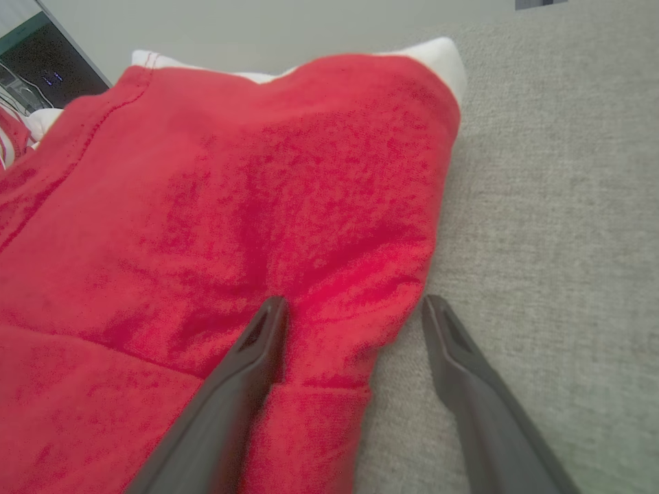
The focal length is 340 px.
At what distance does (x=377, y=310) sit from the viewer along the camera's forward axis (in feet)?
0.289

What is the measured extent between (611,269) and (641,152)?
4.6cm

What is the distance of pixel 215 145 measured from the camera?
0.105m

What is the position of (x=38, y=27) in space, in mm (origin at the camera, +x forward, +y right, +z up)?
(1600, -1309, 988)

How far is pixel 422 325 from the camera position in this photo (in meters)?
0.091

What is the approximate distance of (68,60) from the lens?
5.632ft

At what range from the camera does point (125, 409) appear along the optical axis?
8.6 centimetres

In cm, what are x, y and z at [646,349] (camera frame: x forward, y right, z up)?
(6.7, 6.9, -2.2)

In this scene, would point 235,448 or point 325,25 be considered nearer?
point 235,448

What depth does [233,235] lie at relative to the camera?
9.9 cm

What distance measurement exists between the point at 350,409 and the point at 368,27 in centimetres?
64.7

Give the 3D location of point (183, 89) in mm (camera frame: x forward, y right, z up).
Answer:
(126, -51, 55)

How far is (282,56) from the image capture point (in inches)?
27.34

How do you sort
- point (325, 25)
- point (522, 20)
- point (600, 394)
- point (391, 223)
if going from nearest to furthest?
point (600, 394)
point (391, 223)
point (522, 20)
point (325, 25)

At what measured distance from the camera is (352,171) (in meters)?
0.096

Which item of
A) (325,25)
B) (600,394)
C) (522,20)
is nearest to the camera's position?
(600,394)

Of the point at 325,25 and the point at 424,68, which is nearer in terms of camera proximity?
the point at 424,68

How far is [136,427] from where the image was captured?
0.083 meters

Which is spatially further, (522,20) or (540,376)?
(522,20)

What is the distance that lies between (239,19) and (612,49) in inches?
27.23

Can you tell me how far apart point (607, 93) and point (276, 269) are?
5.33 inches

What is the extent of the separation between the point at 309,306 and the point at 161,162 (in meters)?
0.065

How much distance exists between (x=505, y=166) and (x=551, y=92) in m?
0.046
